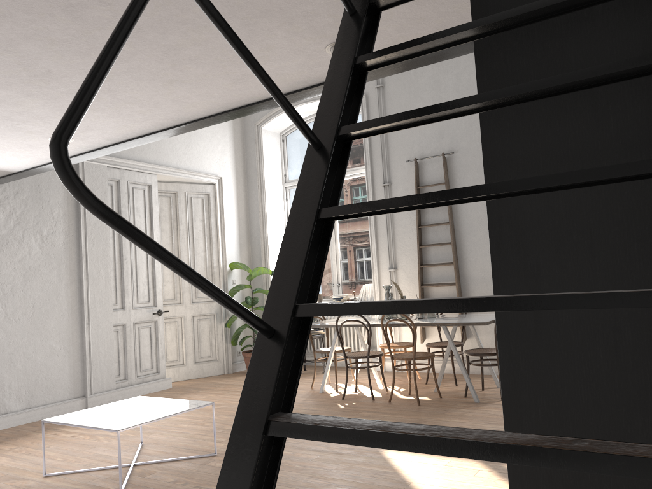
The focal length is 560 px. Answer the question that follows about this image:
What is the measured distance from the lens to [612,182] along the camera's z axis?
103cm

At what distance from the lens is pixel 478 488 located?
3249 millimetres

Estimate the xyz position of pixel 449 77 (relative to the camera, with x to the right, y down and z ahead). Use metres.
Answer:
(1.58, -2.19, 7.21)

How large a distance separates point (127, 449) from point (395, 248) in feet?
14.0

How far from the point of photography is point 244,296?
28.7 ft

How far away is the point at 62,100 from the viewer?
138 inches

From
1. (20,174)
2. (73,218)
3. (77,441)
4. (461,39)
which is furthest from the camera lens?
(73,218)

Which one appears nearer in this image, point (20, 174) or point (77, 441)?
point (77, 441)

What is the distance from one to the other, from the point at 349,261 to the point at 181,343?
272cm

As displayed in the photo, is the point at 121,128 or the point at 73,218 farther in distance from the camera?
the point at 73,218

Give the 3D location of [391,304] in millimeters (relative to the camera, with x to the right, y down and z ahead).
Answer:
(124, 104, 1076)

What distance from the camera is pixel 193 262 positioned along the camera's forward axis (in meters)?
8.15

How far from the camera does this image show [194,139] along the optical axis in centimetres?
813

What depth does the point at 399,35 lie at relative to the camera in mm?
2879

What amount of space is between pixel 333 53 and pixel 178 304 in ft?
22.5

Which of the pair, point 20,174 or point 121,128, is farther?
point 20,174

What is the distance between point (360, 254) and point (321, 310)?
7332 millimetres

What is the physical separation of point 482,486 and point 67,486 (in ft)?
8.74

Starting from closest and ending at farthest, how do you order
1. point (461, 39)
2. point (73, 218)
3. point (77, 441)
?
point (461, 39) → point (77, 441) → point (73, 218)

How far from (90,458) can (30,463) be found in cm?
44

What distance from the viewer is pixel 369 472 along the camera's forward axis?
143 inches

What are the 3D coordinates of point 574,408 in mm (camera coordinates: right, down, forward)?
(687, 440, 1563)

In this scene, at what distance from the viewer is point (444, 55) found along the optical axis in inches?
123
